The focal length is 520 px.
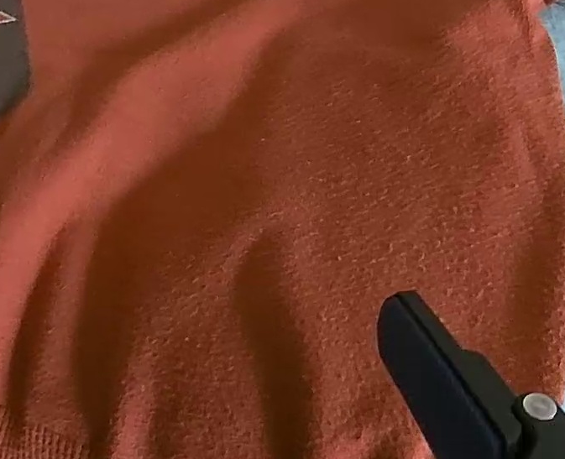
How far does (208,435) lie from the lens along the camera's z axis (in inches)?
6.54

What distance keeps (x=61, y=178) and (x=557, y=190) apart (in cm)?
21.9

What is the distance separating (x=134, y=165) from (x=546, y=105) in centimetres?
20.3

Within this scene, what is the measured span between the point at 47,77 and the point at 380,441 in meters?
0.252

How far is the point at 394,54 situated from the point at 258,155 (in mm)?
90

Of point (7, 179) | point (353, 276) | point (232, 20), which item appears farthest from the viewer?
point (232, 20)

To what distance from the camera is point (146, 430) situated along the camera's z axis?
0.559ft

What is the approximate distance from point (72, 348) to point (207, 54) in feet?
0.546

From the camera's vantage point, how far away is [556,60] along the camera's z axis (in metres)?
0.240

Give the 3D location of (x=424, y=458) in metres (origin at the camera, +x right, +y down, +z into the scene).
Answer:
(0.049, 0.074, 0.153)

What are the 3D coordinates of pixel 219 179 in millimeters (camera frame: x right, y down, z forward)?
(-27, -22, 223)

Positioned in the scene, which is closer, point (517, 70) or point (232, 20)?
point (517, 70)

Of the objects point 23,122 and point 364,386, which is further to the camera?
point 23,122

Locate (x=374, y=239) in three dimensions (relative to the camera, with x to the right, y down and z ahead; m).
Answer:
(0.035, 0.004, 0.194)

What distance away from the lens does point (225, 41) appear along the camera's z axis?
27.1 cm

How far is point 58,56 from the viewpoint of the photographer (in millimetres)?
277

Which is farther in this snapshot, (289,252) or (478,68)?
(478,68)

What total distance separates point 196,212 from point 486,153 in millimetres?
126

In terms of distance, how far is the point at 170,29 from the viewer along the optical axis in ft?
0.933

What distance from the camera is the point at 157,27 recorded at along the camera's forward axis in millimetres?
289

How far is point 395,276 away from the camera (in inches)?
7.27

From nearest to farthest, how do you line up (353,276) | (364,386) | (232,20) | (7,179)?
(364,386)
(353,276)
(7,179)
(232,20)

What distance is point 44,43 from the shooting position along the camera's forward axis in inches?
11.20
